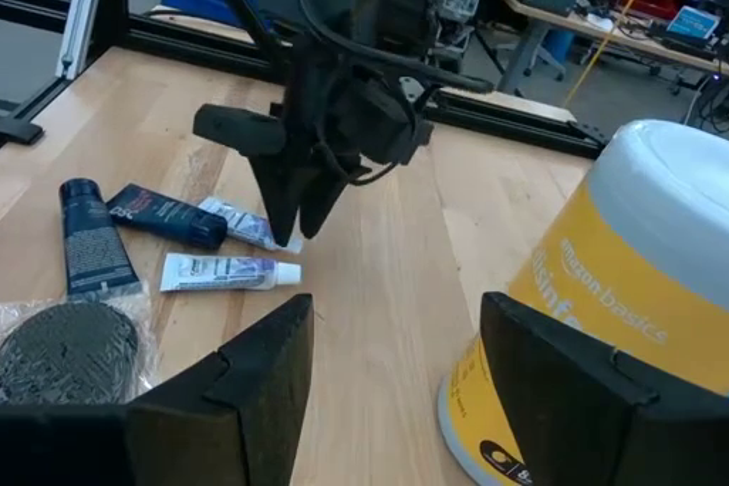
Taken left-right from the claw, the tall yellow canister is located 10.6cm to the right.
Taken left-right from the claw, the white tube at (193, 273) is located 12.7cm to the left.
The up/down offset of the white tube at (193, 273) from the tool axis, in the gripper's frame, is 9.2cm down.
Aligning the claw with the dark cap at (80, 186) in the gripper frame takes 22.0cm to the left and 3.5cm down.
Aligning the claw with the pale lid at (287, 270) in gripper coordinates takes 6.1cm to the left and 9.7cm down.
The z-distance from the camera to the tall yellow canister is 17.0cm.
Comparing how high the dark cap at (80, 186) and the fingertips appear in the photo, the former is higher.
